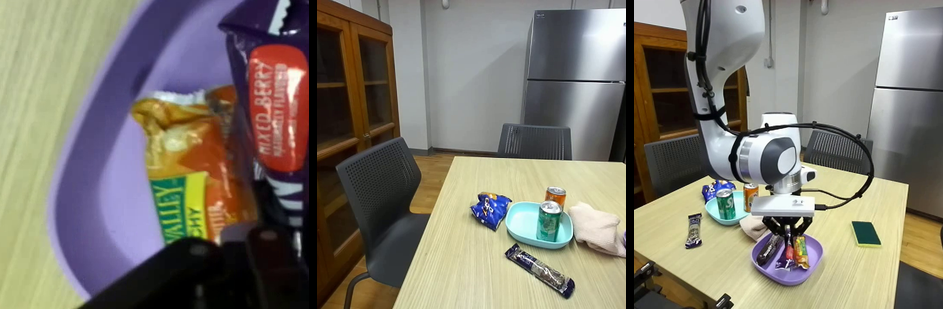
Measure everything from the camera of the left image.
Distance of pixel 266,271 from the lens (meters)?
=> 0.101 m.
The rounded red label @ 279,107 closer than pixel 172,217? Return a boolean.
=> True
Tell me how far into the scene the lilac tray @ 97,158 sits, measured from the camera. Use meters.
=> 0.231 m.
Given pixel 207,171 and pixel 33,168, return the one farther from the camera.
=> Pixel 33,168.
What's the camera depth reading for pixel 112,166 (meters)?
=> 0.238 m.
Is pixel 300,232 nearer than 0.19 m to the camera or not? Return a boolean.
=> True
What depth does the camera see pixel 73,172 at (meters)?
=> 0.218 m.
